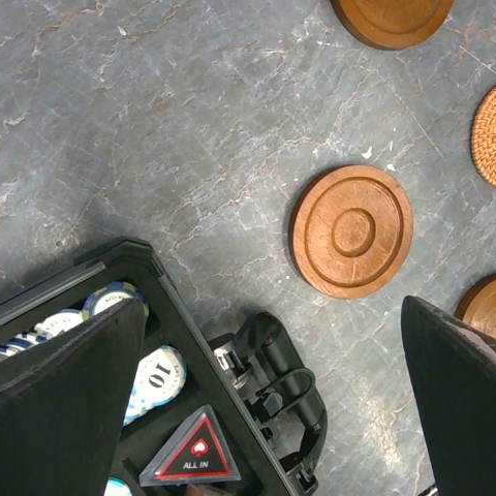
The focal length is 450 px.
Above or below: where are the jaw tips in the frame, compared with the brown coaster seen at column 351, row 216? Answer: below
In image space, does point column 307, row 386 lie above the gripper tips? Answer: no
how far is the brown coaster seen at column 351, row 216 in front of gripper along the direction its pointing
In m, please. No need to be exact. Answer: 0.17 metres
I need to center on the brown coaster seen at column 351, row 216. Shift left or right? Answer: right
